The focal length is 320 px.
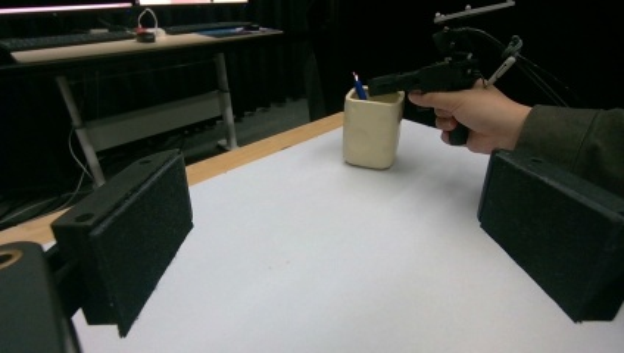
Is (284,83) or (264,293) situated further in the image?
(284,83)

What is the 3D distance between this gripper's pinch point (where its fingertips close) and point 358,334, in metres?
0.196

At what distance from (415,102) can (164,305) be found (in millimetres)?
365

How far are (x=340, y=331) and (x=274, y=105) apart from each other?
2.534m

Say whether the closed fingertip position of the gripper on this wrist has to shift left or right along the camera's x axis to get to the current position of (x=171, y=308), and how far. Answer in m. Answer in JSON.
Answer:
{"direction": "left", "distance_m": 0.135}

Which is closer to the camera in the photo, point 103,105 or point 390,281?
point 390,281

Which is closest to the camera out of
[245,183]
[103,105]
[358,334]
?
[358,334]

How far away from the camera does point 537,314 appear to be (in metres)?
0.272

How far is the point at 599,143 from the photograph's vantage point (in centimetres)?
29.8

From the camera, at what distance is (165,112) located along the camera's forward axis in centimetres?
162.5

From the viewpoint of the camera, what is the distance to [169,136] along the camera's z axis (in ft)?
6.803

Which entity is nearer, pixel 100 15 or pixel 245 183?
pixel 245 183

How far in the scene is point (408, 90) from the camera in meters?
0.405

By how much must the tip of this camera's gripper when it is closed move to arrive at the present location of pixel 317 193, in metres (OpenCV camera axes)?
(-0.003, 0.021, 0.330)

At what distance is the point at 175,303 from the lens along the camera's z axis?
28.6cm

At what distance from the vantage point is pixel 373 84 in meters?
0.440

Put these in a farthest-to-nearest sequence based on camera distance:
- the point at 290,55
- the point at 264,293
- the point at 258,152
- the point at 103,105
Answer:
the point at 290,55, the point at 103,105, the point at 258,152, the point at 264,293

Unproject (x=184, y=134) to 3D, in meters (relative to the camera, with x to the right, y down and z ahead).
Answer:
(-0.865, -0.288, 2.165)

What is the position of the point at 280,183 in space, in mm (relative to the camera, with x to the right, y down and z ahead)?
(-46, 9, 466)

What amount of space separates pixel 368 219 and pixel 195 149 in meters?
1.814

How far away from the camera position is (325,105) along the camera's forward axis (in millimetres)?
1444

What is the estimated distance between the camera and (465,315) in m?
0.272

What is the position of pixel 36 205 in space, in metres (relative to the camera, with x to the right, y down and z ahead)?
(-1.283, 0.131, 1.472)

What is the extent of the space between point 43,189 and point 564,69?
6.340ft

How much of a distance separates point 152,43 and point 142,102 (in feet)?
2.608

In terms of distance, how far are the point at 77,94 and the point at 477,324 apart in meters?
1.972

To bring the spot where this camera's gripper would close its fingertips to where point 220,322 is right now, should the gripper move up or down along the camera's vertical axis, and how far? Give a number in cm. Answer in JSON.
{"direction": "down", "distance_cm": 12.1}
